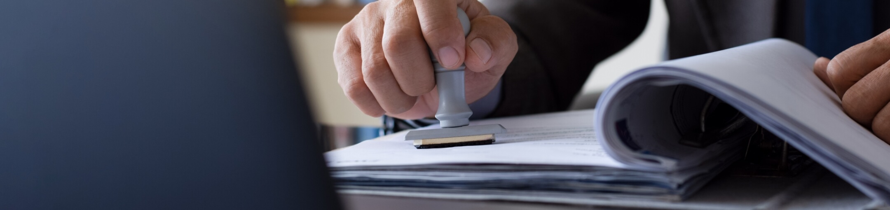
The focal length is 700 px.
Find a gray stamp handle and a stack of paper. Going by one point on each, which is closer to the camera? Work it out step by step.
Gray stamp handle: at (452, 88), depth ~ 51.0 cm
Stack of paper: at (514, 167), depth ~ 33.9 cm
Compare the depths: 33.9 < 51.0
Answer: stack of paper
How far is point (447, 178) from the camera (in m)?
0.347
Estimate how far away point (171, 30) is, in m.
0.218
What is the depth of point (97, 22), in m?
0.227
